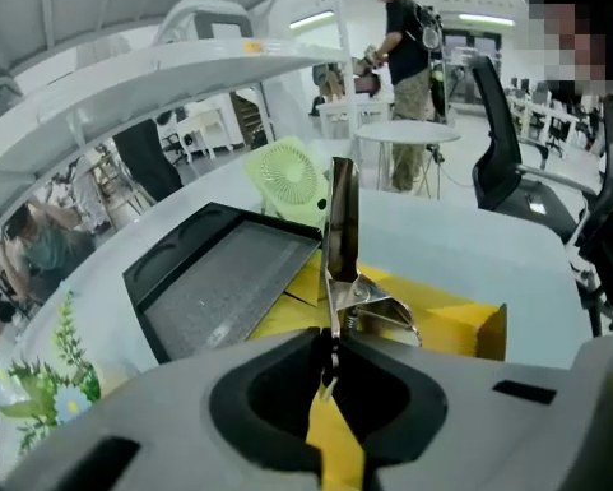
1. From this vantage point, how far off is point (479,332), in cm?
The camera is 14.5 cm from point (479,332).
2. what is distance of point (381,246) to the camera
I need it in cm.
Maybe 28.0 cm.
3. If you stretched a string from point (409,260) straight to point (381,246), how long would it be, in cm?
It comes to 4.8 cm.
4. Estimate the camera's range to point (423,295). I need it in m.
Point (423,295) sits about 0.172 m away.
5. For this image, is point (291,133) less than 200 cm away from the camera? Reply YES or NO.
YES
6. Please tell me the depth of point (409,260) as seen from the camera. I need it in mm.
Estimated at 248 mm.
